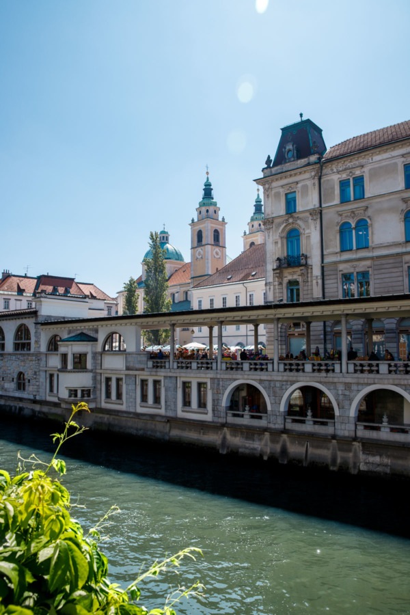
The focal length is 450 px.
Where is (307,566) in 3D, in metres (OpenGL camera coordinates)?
(3.20, -8.11, -14.08)

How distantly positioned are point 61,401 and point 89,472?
14412 millimetres

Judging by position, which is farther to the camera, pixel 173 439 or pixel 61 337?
pixel 61 337

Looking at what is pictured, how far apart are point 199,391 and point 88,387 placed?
11797 millimetres

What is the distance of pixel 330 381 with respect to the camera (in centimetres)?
2456

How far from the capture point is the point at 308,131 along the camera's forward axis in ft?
132

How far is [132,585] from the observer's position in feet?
10.5

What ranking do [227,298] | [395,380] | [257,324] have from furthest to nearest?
[227,298], [257,324], [395,380]

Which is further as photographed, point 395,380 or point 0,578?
point 395,380

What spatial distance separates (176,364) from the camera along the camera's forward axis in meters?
32.2

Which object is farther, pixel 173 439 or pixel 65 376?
pixel 65 376

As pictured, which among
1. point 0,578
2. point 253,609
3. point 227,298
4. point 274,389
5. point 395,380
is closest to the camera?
point 0,578

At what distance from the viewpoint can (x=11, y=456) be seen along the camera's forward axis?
92.8ft

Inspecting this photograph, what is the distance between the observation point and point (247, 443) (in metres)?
27.0

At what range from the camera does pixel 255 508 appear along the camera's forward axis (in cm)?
1900

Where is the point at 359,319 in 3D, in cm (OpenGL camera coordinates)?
(1167, -90, -3384)

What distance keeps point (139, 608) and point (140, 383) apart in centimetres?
3234

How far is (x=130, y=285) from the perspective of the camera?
256ft

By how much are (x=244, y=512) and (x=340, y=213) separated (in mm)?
25768

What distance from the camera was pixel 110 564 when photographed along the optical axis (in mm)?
14156

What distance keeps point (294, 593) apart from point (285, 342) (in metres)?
28.0

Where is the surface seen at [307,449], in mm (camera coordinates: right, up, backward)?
(5590, -7796, -24562)

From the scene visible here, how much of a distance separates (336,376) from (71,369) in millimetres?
22830
